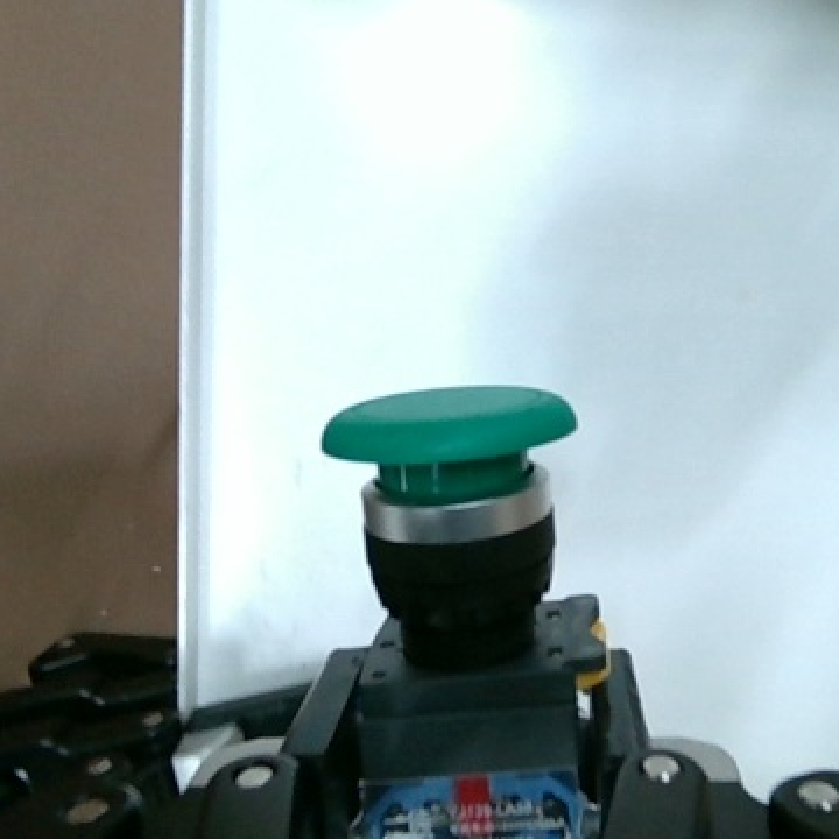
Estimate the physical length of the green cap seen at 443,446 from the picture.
0.032 meters
